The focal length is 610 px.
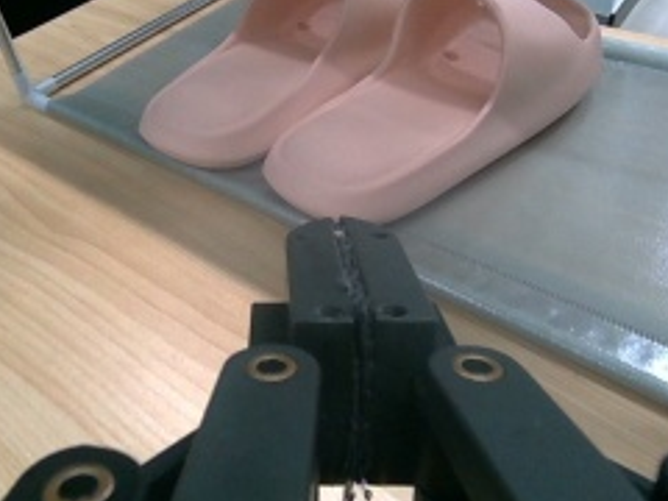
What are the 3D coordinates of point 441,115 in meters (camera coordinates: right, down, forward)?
(0.059, -0.076, 0.342)

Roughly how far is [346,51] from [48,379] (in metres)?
0.255

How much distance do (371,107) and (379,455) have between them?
0.939 ft

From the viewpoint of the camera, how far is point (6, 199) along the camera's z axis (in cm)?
35.8

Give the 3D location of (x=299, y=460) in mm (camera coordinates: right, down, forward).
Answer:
(-3, 20, 58)

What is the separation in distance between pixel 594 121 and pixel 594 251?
110 mm

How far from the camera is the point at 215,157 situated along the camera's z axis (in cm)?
34.0

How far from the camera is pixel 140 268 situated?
31.3cm

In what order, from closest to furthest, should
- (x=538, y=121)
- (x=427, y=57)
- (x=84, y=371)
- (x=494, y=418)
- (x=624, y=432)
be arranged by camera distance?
(x=494, y=418)
(x=624, y=432)
(x=84, y=371)
(x=538, y=121)
(x=427, y=57)

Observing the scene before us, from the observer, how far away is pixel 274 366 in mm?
74

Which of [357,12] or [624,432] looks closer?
[624,432]

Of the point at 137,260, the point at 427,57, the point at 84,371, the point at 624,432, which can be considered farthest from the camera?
the point at 427,57

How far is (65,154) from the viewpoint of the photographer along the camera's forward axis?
38.7 centimetres

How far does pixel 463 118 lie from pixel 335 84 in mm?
84

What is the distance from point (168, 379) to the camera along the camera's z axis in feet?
0.871

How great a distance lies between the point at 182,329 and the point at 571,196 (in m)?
0.213

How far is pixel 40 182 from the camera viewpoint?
36.8 cm

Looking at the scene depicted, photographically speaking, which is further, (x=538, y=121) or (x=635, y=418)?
(x=538, y=121)

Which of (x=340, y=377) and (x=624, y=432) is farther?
(x=624, y=432)

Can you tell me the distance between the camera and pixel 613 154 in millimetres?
352

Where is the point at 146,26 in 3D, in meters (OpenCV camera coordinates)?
(-0.160, -0.190, 0.495)

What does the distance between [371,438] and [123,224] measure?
11.36 inches

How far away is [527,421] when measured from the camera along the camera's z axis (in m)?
0.065
